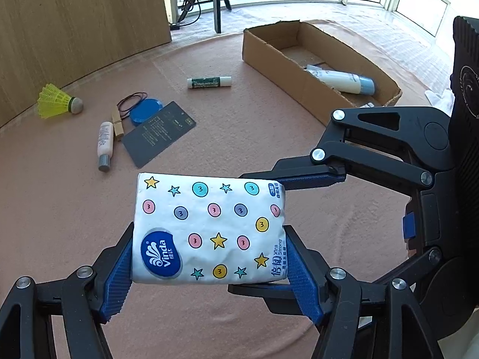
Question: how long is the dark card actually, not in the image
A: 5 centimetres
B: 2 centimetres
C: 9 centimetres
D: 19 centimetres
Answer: C: 9 centimetres

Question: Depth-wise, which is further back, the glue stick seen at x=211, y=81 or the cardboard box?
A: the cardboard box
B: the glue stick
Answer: A: the cardboard box

